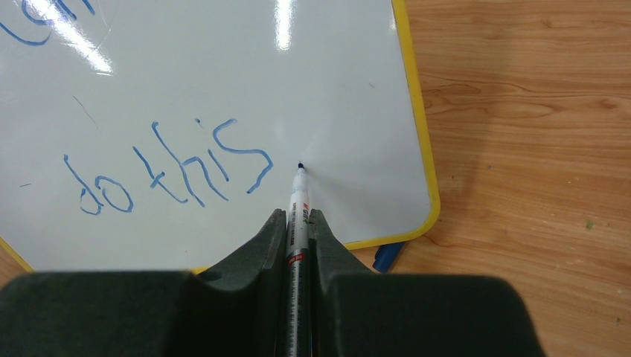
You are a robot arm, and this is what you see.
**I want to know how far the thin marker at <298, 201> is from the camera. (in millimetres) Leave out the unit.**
148

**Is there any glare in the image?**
Yes, bright reflections near the top

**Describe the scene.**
A black gripper holds a white pen with its dark tip against a whiteboard that has a yellow edge. Blue handwriting on the board includes the words "do this". The board lies on a wood-grain surface, and a blue object sticks out from under its lower edge.

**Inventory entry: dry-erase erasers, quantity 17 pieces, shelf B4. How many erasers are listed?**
The entry lists 17 pieces.

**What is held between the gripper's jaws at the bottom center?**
A white marker or pen

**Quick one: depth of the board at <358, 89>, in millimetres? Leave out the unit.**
162

